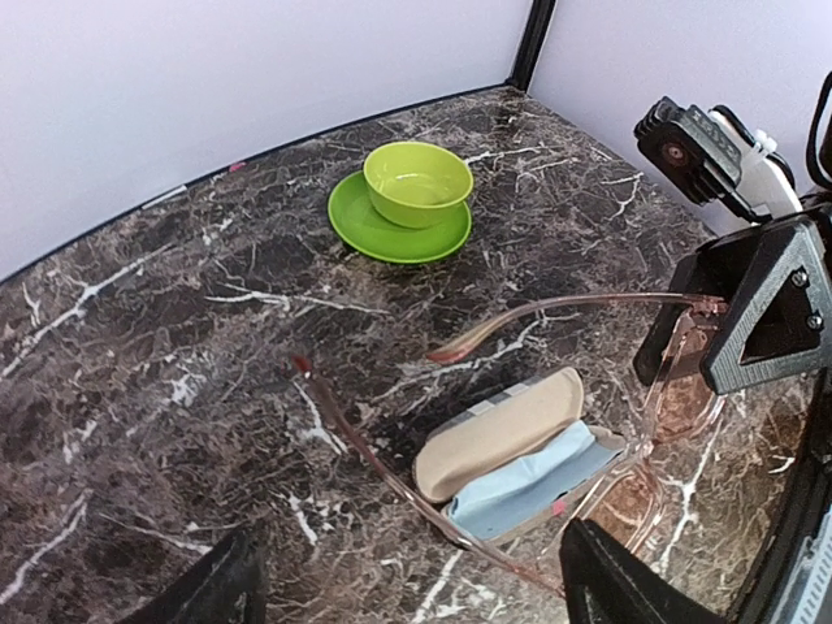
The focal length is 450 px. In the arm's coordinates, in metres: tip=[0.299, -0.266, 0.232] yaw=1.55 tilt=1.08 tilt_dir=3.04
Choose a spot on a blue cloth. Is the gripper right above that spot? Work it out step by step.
Blue cloth: pixel (546, 482)
Where the gripper would land: (366, 587)
Error right in the picture ~ 0.132 m
Error up in the picture ~ 0.072 m
Picture right, in the arm's axes = (cos(yaw), sin(yaw)) = (cos(1.55), sin(1.55)) = (0.021, 1.000)
Picture up, in the arm's axes = (-sin(yaw), cos(yaw)) = (-1.000, 0.021)
Move = error right * picture right + error up * picture up = 0.132 * (0.021, 1.000) + 0.072 * (-1.000, 0.021) = (-0.069, 0.134) m
Goal = tip + move = (0.299, -0.266) + (-0.069, 0.134) = (0.230, -0.132) m
Distance to move = sqrt((-0.069)**2 + 0.134**2) = 0.151 m
Lined up (within 0.02 m)? 0.151 >= 0.02, so no
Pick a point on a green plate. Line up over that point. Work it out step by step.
Green plate: pixel (378, 234)
Where the gripper would land: (366, 587)
Error right in the picture ~ 0.000 m
Error up in the picture ~ 0.323 m
Picture right, in the arm's axes = (cos(yaw), sin(yaw)) = (cos(1.55), sin(1.55)) = (0.021, 1.000)
Picture up, in the arm's axes = (-sin(yaw), cos(yaw)) = (-1.000, 0.021)
Move = error right * picture right + error up * picture up = 0.000 * (0.021, 1.000) + 0.323 * (-1.000, 0.021) = (-0.323, 0.007) m
Goal = tip + move = (0.299, -0.266) + (-0.323, 0.007) = (-0.024, -0.259) m
Distance to move = sqrt((-0.323)**2 + 0.007**2) = 0.323 m
Lined up before moving (within 0.02 m)? 0.323 >= 0.02, so no
